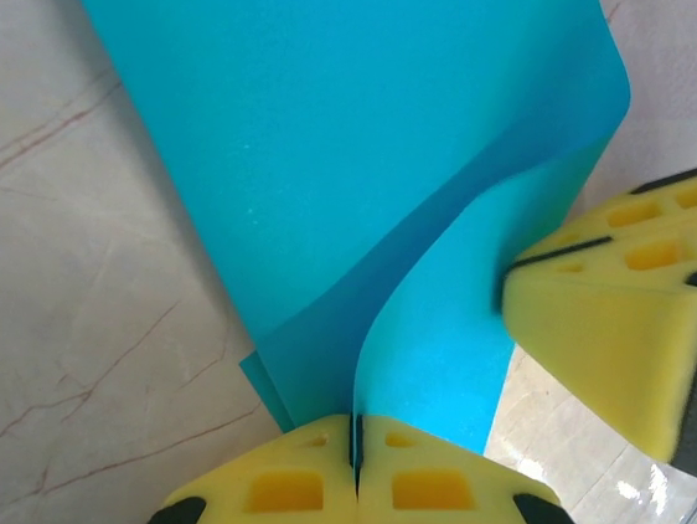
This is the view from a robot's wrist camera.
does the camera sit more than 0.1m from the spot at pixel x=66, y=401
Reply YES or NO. NO
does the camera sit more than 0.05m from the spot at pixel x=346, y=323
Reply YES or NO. YES
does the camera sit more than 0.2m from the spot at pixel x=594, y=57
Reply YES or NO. NO
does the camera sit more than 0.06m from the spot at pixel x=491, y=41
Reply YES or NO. YES
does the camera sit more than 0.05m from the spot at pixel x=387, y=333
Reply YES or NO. YES
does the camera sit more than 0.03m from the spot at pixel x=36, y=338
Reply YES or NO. YES
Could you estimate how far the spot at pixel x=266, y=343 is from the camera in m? 0.079
